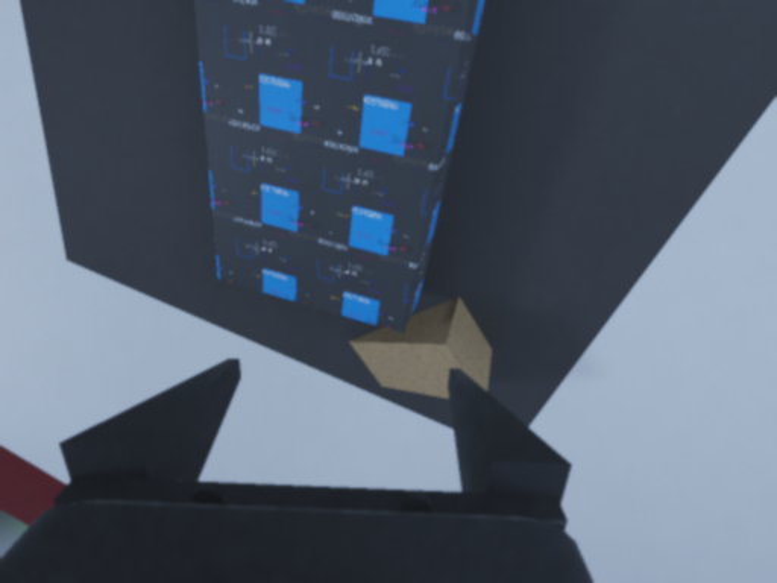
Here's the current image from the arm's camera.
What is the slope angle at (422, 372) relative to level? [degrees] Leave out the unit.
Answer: 30
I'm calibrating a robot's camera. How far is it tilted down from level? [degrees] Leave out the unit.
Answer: 57
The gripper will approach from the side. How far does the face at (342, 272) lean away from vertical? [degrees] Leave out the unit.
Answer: 90
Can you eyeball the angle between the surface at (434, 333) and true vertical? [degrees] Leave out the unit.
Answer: 0
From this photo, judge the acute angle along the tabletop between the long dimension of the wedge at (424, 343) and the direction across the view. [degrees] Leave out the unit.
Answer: 34
